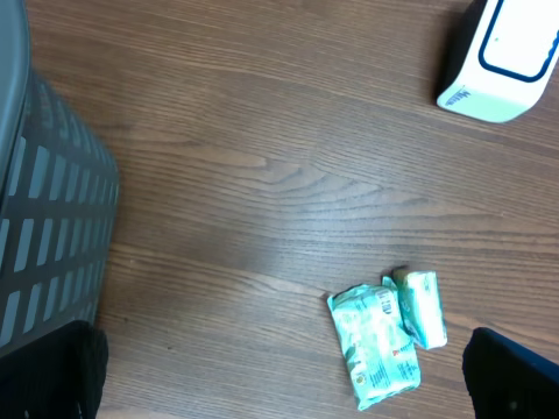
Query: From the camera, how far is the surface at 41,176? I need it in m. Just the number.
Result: 0.193
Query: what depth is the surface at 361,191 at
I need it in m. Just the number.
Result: 0.418
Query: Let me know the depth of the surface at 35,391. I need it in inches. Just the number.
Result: 2.9
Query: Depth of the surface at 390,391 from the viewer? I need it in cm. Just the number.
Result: 37.9
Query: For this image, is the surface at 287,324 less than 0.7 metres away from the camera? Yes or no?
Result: yes
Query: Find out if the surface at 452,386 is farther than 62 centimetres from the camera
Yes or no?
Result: no
